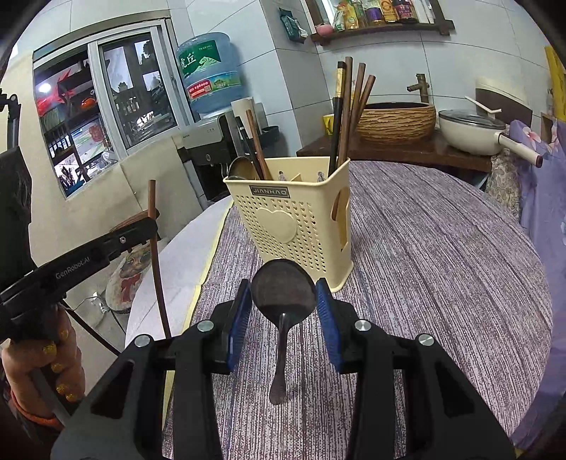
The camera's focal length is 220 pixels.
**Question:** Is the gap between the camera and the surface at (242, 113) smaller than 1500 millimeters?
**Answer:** Yes

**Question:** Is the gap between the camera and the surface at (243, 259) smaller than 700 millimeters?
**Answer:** Yes

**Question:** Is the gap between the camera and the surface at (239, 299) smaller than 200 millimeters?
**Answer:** Yes

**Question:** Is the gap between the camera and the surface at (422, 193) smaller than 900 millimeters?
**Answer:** Yes

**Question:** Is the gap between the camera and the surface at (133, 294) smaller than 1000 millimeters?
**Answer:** Yes

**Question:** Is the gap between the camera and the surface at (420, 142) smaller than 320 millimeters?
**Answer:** No

